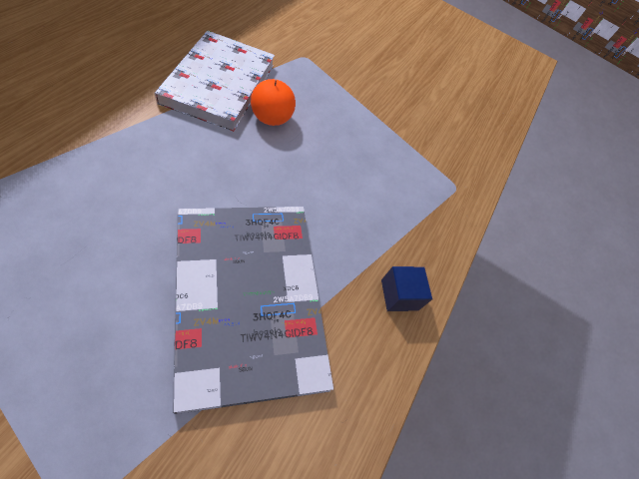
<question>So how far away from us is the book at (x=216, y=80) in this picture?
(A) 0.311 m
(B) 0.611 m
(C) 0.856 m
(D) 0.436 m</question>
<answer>B</answer>
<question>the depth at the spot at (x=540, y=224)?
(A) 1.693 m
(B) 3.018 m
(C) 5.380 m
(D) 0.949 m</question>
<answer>A</answer>
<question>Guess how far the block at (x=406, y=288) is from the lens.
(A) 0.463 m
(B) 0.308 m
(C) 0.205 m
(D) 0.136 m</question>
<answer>A</answer>
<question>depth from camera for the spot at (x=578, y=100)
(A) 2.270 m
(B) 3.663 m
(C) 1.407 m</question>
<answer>A</answer>
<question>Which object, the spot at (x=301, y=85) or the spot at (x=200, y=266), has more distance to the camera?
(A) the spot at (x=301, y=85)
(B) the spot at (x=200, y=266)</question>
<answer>A</answer>
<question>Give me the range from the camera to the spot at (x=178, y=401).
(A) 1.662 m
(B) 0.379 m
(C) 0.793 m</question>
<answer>B</answer>
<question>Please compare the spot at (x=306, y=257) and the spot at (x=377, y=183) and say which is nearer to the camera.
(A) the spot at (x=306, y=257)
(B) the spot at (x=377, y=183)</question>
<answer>A</answer>
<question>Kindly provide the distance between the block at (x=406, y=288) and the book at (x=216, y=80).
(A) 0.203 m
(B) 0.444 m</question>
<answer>B</answer>
